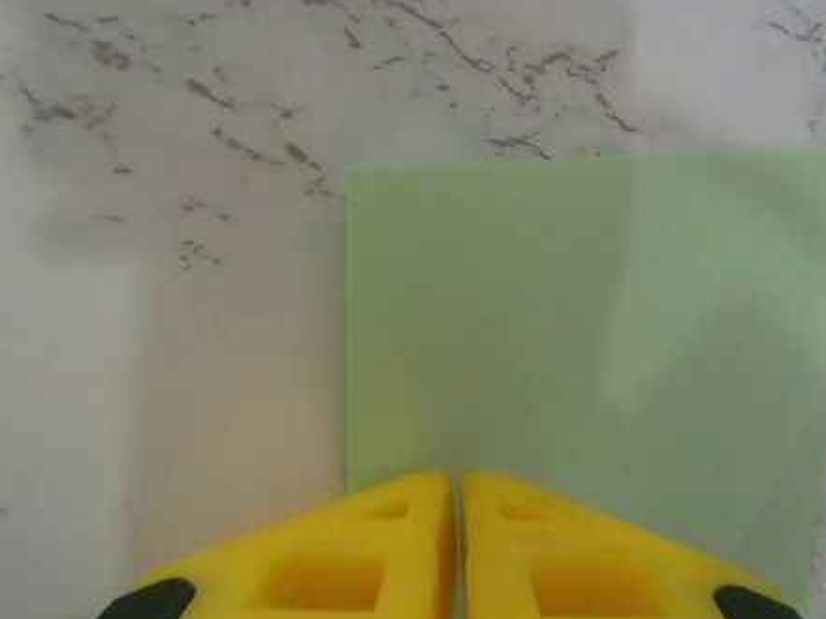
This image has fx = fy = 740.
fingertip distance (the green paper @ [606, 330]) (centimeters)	3.2
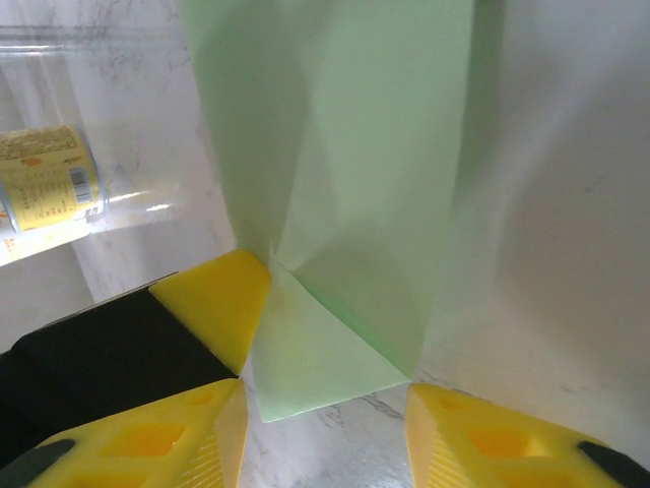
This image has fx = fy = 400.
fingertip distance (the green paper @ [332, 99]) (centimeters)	7.1
